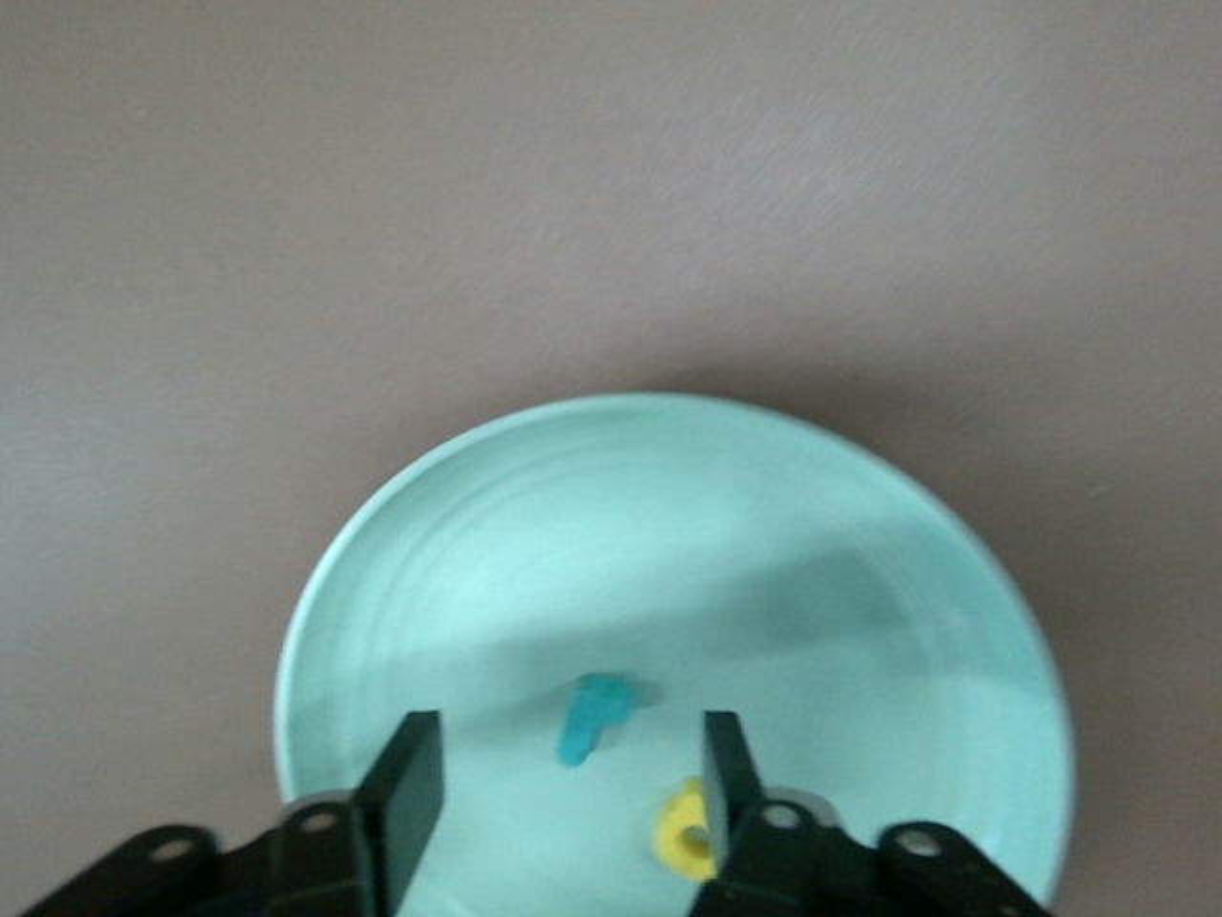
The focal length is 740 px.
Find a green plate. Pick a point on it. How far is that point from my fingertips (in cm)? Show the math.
Where the fingertips would meet: at (570, 746), depth ≈ 16.4 cm
Green plate: at (715, 553), depth ≈ 18.7 cm
Ahead = object depth - fingertip depth = 18.7 - 16.4 = 2.3 cm
Right of the fingertips ≈ 3.5 cm
Down from the fingertips ≈ -4.0 cm
Total distance = √(ahead² + right² + down²) = √(2.3² + 3.5² + (-4.0)²) = 5.8 cm
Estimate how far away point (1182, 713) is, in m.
0.188
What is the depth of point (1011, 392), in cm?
17.8
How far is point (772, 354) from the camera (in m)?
0.184
